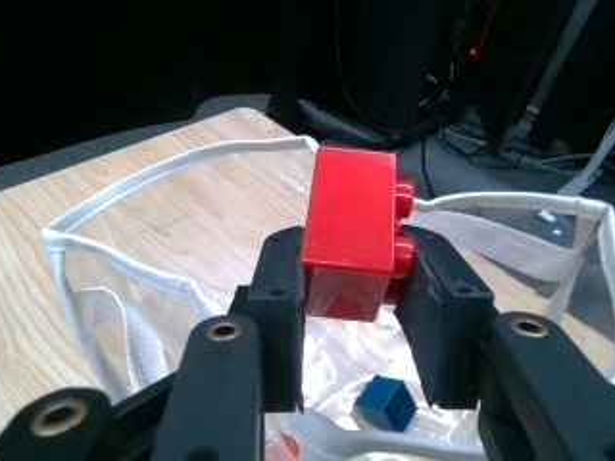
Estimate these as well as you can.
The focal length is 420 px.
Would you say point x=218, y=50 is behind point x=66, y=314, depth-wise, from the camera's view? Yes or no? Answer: Yes.
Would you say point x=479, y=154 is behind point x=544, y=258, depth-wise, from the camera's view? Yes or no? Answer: Yes.
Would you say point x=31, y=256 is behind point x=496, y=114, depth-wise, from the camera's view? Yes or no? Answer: No.
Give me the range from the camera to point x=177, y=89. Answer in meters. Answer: 1.51 m.
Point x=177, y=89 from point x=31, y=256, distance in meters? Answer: Around 1.24 m.
